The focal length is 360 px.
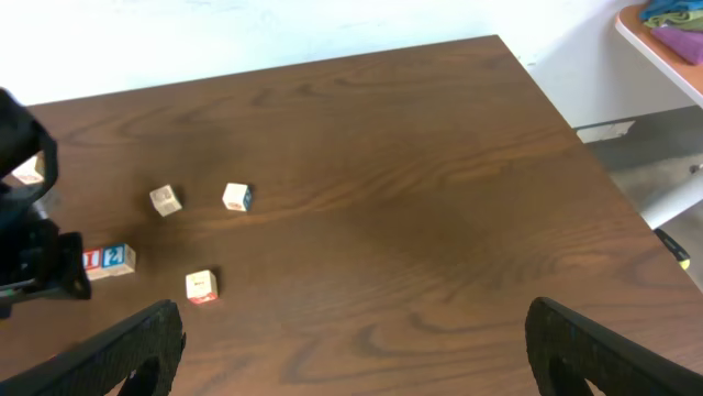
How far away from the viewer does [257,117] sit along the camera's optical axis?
648mm

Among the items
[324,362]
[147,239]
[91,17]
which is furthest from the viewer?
[91,17]

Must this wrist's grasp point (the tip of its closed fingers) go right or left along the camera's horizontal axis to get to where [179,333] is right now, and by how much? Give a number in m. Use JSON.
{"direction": "left", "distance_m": 0.047}

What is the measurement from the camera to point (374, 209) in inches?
21.64

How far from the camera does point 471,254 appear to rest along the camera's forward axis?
51.2cm

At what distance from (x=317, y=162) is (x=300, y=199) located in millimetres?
77

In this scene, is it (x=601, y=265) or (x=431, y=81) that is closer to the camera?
(x=601, y=265)

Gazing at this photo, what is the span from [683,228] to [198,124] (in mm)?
1910

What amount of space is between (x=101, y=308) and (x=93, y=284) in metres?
0.040

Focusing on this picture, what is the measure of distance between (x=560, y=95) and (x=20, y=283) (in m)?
1.263

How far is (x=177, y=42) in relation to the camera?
0.652 m

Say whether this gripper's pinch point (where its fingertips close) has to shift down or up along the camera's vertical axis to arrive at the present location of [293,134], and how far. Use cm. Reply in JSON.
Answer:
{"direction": "up", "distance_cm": 14.2}

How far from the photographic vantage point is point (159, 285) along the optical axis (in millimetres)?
482

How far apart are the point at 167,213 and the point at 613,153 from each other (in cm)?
170.9

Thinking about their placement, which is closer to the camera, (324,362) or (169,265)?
(324,362)

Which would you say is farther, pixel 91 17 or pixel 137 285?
pixel 91 17

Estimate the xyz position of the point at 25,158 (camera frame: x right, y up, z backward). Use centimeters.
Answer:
(-26.4, 3.0, -28.9)

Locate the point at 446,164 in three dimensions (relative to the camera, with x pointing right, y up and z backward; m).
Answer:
(0.165, 0.053, -0.598)

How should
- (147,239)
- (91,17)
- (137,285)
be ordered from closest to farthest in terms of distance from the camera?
(137,285)
(147,239)
(91,17)

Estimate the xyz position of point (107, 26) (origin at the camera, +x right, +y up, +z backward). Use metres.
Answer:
(-0.412, 0.288, -0.602)

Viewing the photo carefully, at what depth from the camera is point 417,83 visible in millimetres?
703

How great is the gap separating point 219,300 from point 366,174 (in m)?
0.289

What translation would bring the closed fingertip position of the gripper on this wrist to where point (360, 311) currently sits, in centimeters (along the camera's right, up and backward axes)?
(1.7, -11.7, -37.3)

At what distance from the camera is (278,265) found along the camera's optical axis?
0.499 metres

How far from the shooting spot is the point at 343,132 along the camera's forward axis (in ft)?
2.072

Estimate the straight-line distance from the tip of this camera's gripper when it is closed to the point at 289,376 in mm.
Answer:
384

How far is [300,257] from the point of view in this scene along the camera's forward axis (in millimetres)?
506
